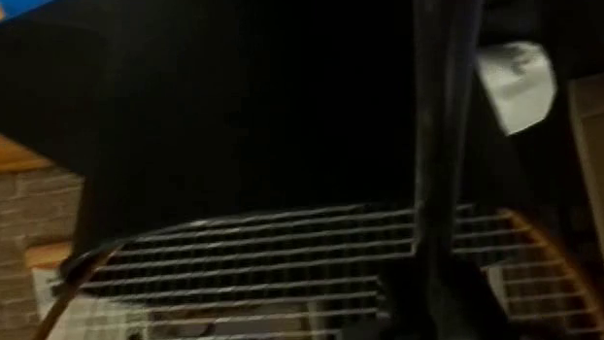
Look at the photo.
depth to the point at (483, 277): 15.6 centimetres
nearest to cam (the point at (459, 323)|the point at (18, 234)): the point at (459, 323)
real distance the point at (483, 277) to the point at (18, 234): 306.4 centimetres
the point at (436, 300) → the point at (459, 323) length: 1.1 centimetres
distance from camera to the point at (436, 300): 15.4 centimetres
